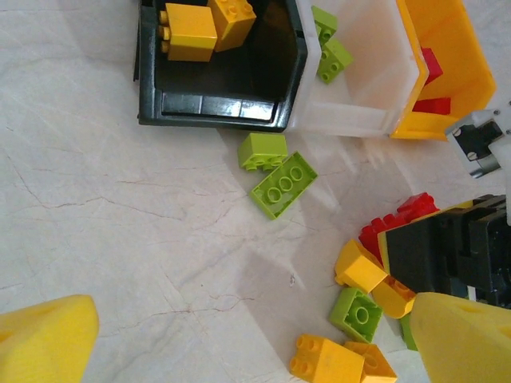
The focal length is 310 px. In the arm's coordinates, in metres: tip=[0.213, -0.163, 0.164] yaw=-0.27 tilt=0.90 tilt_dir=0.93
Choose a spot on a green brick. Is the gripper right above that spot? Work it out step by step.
Green brick: at (288, 181)
Spot straight below the gripper: (165, 311)
Error right in the image ≈ 0.095 m
Error up in the image ≈ 0.107 m
Image right, in the arm's axes = (cos(yaw), sin(yaw)) = (cos(-0.27), sin(-0.27)) = (0.964, -0.267)
Image up, in the arm's axes = (-sin(yaw), cos(yaw)) = (0.267, 0.964)
Move = error right · image right + error up · image up = 0.095 · (0.964, -0.267) + 0.107 · (0.267, 0.964) = (0.120, 0.078) m
Goal = tip + move = (0.213, -0.163) + (0.120, 0.078) = (0.333, -0.085) m
Length of the move = √(0.120² + 0.078²) = 0.143 m
Lined up (within 0.02 m)? 0.143 ≥ 0.02, so no
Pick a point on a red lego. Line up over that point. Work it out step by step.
Red lego: at (433, 105)
Spot straight below the gripper: (165, 311)
Error right in the image ≈ 0.280 m
Error up in the image ≈ 0.221 m
Image right, in the arm's axes = (cos(yaw), sin(yaw)) = (cos(-0.27), sin(-0.27)) = (0.964, -0.267)
Image up, in the arm's axes = (-sin(yaw), cos(yaw)) = (0.267, 0.964)
Move = error right · image right + error up · image up = 0.280 · (0.964, -0.267) + 0.221 · (0.267, 0.964) = (0.329, 0.138) m
Goal = tip + move = (0.213, -0.163) + (0.329, 0.138) = (0.542, -0.025) m
Length of the move = √(0.329² + 0.138²) = 0.357 m
Lined up before the move (within 0.02 m)? 0.357 ≥ 0.02, so no
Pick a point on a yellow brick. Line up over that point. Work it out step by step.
Yellow brick: at (233, 15)
Spot straight below the gripper: (165, 311)
Error right in the image ≈ 0.027 m
Error up in the image ≈ 0.236 m
Image right, in the arm's axes = (cos(yaw), sin(yaw)) = (cos(-0.27), sin(-0.27)) = (0.964, -0.267)
Image up, in the arm's axes = (-sin(yaw), cos(yaw)) = (0.267, 0.964)
Move = error right · image right + error up · image up = 0.027 · (0.964, -0.267) + 0.236 · (0.267, 0.964) = (0.089, 0.220) m
Goal = tip + move = (0.213, -0.163) + (0.089, 0.220) = (0.302, 0.057) m
Length of the move = √(0.089² + 0.220²) = 0.237 m
Lined up before the move (within 0.02 m)? 0.237 ≥ 0.02, so no
